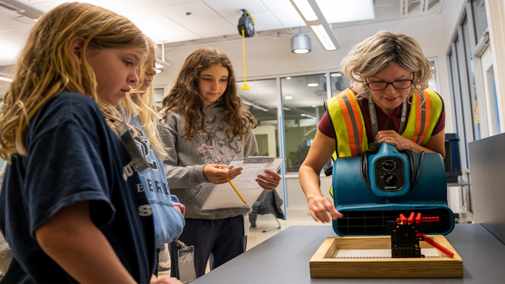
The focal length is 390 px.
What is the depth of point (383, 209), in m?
1.130
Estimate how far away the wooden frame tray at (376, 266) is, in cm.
83.6
